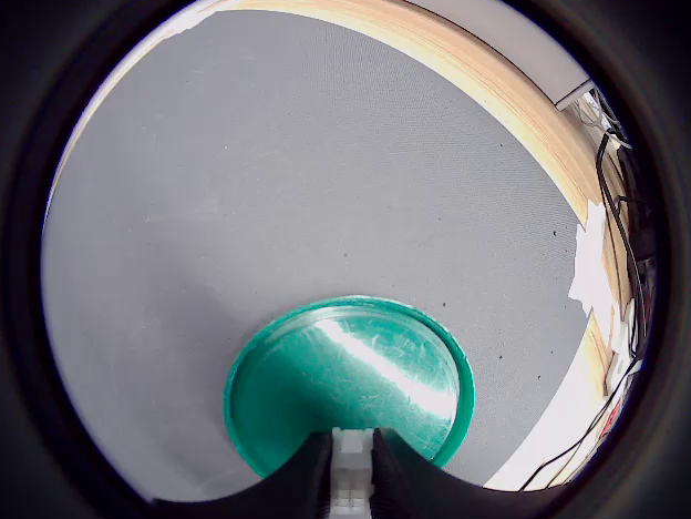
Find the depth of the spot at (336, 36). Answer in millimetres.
117 mm
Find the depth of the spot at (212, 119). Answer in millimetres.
102 mm
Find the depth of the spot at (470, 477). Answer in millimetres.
93 mm
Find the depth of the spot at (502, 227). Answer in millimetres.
109 mm
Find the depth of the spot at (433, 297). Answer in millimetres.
102 mm
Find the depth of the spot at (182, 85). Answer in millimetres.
103 mm
